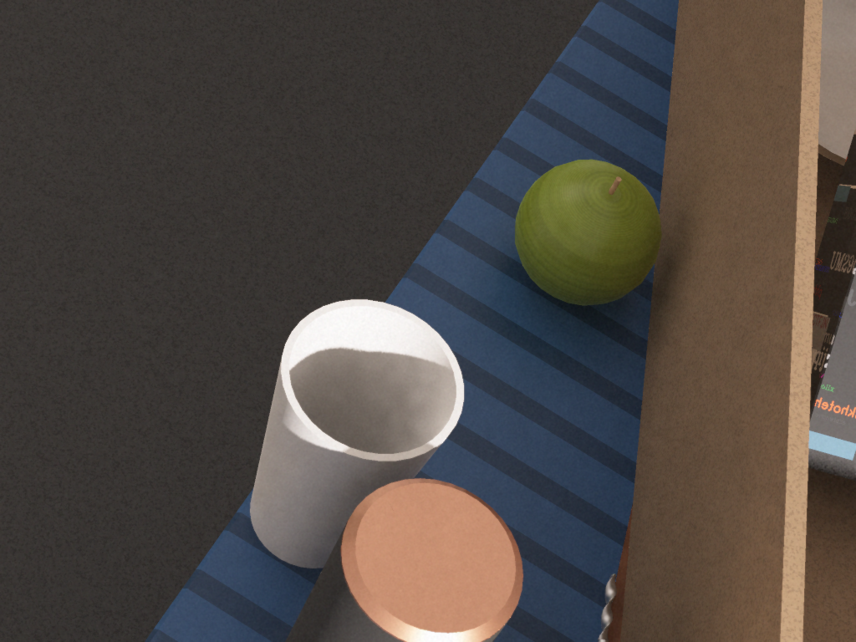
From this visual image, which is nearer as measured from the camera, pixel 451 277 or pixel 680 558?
pixel 680 558

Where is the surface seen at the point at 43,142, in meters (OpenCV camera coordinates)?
(-0.384, -0.179, 1.996)

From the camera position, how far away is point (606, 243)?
34.74 inches

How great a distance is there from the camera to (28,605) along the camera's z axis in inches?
67.77

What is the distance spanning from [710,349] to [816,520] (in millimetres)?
119

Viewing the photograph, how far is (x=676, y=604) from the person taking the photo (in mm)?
774

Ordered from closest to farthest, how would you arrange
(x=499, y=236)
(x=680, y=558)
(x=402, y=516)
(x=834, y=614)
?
(x=402, y=516)
(x=680, y=558)
(x=834, y=614)
(x=499, y=236)

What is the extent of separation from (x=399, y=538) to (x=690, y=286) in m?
0.245

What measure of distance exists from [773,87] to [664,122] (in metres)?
0.171

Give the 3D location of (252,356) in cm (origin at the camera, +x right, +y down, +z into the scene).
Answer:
(-17.0, 3.4, 192.4)

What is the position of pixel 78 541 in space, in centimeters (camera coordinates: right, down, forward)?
(-31.0, 19.5, 176.7)

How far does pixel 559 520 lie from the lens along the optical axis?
2.826 feet

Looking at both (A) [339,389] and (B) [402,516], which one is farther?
(A) [339,389]

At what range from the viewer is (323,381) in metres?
0.792

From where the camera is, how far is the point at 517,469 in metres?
0.870

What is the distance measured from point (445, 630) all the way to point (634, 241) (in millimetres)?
267

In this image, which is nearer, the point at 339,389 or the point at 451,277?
the point at 339,389

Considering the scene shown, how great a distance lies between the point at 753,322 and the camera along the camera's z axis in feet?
2.552

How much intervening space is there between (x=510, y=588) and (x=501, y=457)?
0.180m

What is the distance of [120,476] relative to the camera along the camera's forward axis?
181.4cm

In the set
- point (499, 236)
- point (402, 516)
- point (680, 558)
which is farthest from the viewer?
point (499, 236)

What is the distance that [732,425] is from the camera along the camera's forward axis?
0.768m

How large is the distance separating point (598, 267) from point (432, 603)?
24.8 cm
